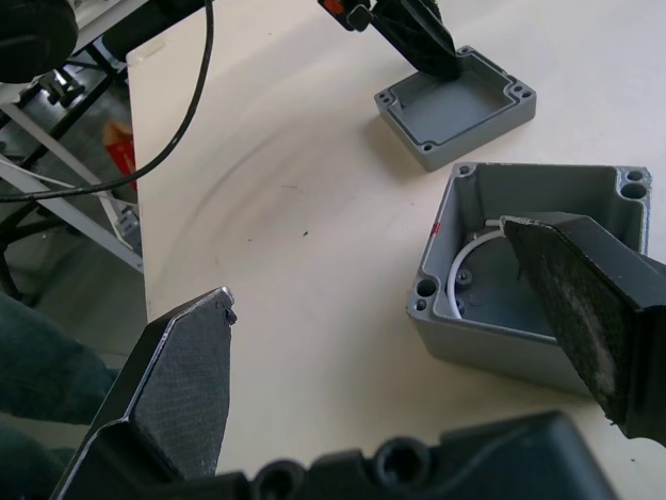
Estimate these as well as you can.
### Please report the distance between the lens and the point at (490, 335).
~5.3 inches

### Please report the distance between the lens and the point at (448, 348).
~6.3 inches

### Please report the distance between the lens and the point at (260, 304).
~8.7 inches

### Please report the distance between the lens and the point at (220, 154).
~12.5 inches

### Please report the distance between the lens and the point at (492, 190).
~7.3 inches

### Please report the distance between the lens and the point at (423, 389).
~6.7 inches

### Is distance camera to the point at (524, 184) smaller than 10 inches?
yes

